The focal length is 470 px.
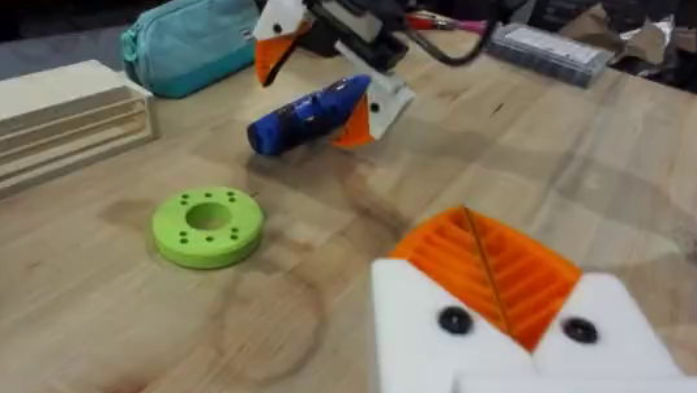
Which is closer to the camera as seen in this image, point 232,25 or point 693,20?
point 232,25

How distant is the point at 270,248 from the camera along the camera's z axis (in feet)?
1.316

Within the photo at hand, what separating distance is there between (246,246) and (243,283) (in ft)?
0.100

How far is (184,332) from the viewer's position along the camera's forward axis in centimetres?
32.6

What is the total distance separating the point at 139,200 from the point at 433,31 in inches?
27.20

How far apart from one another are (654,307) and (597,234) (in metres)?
0.092

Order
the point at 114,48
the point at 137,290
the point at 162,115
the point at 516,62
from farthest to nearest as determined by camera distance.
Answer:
the point at 114,48
the point at 516,62
the point at 162,115
the point at 137,290

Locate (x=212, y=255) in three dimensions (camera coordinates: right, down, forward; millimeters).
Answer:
(-105, 45, 364)

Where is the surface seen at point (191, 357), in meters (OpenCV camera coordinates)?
(-0.104, 0.106, 0.311)

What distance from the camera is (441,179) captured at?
0.516m

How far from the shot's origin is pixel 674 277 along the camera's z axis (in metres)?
0.431

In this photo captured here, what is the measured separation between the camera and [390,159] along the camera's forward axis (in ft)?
1.760

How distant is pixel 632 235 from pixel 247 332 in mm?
387

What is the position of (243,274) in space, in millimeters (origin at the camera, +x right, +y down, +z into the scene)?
(-83, 62, 375)

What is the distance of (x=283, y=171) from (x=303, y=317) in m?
0.189

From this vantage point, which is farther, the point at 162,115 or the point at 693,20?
the point at 693,20

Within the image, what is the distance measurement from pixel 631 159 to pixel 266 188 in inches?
18.08

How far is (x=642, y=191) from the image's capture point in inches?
21.40

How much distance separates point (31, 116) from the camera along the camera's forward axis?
1.426 feet

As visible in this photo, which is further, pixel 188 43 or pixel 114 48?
pixel 114 48

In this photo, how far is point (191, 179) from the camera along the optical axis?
0.466 meters

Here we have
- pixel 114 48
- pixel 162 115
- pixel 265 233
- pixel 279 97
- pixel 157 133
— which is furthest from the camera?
pixel 114 48

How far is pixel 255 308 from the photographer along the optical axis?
1.144ft
